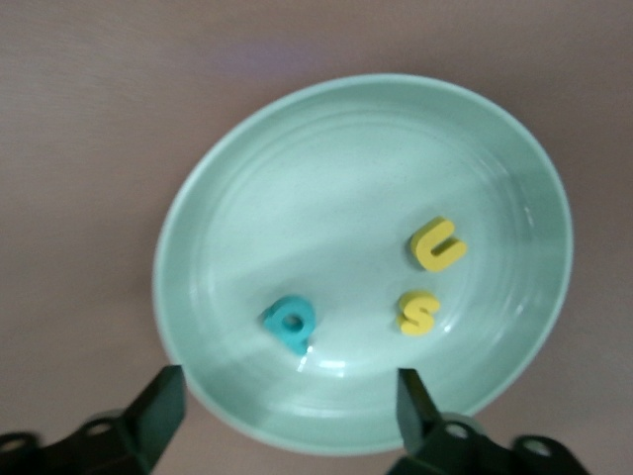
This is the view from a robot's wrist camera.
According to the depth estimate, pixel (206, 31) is 0.155 m from the camera.
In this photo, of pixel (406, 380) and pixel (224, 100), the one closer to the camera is pixel (406, 380).
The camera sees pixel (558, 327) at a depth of 0.232 m.
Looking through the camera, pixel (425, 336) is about 0.218 m away.
